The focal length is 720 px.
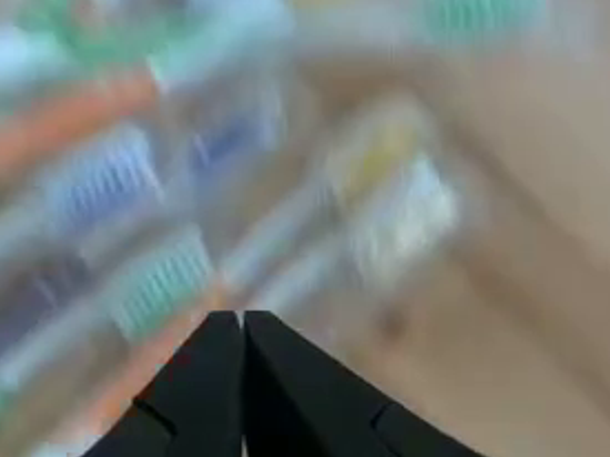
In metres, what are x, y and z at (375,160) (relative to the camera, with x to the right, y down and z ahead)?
(0.017, -0.017, 0.191)

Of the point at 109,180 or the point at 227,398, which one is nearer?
the point at 227,398

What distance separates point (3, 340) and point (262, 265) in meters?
0.072

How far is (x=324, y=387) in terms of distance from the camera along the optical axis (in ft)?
0.264

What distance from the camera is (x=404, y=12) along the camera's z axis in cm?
19.3

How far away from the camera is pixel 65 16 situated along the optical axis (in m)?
0.190

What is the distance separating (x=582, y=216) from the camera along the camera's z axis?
0.191 meters

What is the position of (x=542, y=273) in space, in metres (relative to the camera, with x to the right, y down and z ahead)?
(0.057, 0.011, 0.191)

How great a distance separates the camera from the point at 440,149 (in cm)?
19.1

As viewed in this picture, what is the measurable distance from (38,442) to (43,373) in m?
0.018

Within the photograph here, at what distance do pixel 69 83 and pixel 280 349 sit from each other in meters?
0.127

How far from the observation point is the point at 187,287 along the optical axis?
18.8 cm

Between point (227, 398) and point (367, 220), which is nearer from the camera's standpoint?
point (227, 398)

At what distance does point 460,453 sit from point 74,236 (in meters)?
0.143

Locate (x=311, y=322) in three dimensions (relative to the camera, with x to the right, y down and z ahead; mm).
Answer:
(1, 24, 189)

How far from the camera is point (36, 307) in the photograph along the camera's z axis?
0.609ft

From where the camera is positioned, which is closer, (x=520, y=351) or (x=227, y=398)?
(x=227, y=398)

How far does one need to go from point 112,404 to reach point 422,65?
0.389ft

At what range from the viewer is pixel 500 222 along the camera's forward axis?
0.191m

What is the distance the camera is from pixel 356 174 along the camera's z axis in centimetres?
19.1

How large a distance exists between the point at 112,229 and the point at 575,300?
0.118 metres
